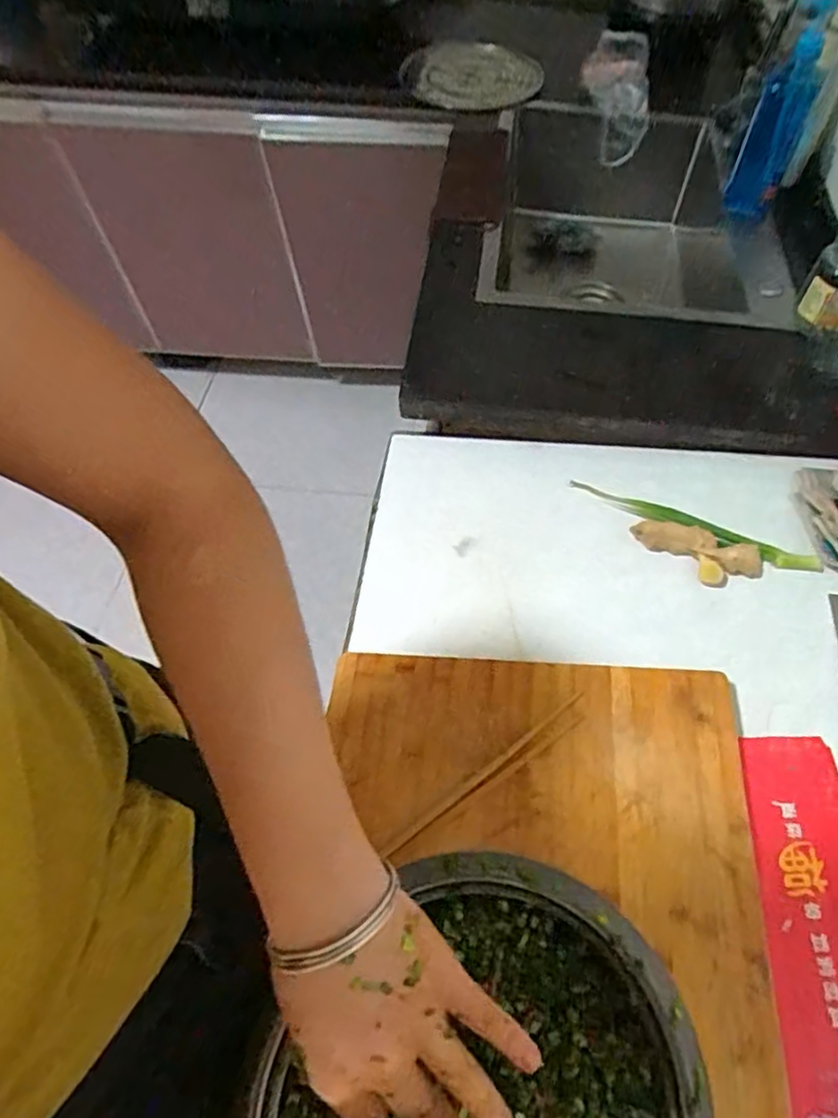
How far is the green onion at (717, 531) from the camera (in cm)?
73.9
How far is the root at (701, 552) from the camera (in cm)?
71.3
